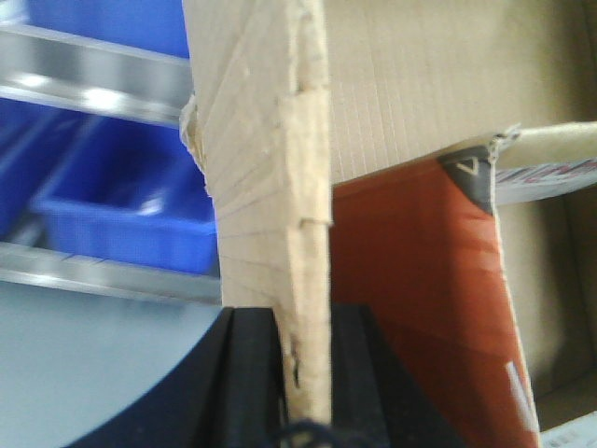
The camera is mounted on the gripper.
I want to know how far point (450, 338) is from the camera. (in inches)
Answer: Point (450, 338) sits about 5.7 inches away.
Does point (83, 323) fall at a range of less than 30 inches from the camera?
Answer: No.
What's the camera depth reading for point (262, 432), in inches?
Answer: 2.8 inches from the camera.
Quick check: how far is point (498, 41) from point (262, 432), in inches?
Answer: Looks like 13.1 inches.
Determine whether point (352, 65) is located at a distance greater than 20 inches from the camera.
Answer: No.
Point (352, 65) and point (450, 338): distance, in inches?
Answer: Straight line: 8.0 inches.
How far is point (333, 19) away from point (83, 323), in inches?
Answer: approx 36.3 inches
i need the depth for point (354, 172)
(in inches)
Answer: It's about 11.5 inches away.
